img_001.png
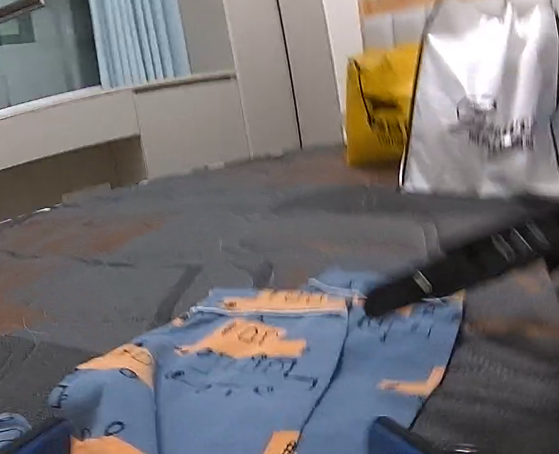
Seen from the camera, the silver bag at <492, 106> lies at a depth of 65.5 cm.
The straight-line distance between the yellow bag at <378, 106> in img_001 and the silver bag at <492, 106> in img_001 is 29.0 cm.
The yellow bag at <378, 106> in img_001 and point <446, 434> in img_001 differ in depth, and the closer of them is point <446, 434> in img_001.
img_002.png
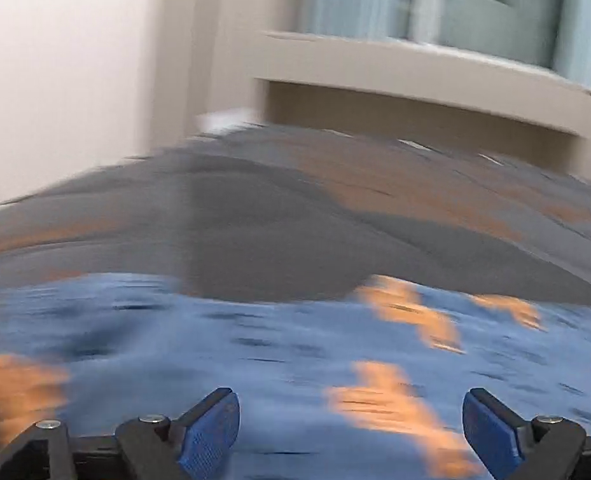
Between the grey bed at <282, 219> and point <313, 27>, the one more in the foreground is the grey bed at <282, 219>.
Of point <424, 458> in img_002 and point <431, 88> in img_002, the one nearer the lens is point <424, 458> in img_002.
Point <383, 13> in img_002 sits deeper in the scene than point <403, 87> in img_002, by 31.5 cm.
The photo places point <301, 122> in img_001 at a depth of 220.1 cm.
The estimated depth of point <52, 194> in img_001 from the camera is 198.6 cm.
